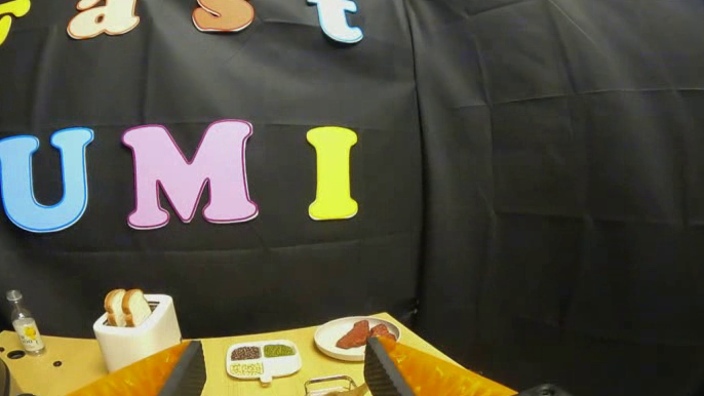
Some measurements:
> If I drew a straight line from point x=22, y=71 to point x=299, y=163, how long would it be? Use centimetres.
94.3
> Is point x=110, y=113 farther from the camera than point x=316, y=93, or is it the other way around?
point x=316, y=93
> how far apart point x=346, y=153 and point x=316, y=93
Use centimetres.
23.9
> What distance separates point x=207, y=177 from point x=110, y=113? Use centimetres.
35.0
